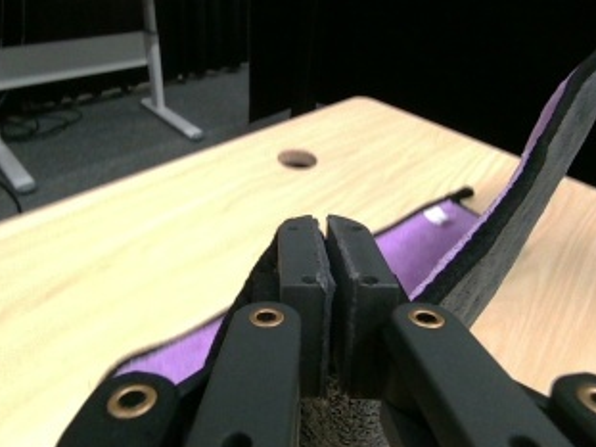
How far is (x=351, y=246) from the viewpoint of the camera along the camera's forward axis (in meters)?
0.093

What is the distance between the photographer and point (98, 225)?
1.270 ft

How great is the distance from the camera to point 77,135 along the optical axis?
1.976 m

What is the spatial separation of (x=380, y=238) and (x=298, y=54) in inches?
53.02

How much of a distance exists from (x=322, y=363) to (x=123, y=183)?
41.9 cm

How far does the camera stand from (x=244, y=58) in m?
2.974

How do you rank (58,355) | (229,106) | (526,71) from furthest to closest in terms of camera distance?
(229,106) > (526,71) > (58,355)

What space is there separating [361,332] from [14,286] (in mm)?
338

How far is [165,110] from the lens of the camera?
7.191 feet

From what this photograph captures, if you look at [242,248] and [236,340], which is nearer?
[236,340]

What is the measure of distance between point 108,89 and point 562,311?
2.557 m

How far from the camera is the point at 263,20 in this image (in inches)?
63.33

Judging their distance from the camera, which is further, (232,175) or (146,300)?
(232,175)

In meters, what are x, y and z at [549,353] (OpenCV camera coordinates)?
(0.191, 0.099, 0.321)

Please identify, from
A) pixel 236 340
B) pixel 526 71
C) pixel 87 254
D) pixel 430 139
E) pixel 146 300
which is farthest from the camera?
pixel 526 71

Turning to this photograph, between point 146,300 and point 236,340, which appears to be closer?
point 236,340

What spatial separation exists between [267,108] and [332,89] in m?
0.391

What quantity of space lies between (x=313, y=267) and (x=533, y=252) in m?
0.403

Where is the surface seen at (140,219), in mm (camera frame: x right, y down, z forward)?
(-153, -4, 400)

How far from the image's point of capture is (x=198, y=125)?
85.69 inches

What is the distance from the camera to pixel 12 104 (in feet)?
6.688

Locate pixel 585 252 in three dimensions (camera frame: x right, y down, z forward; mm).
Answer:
(289, 29, 425)

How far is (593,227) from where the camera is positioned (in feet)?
1.512
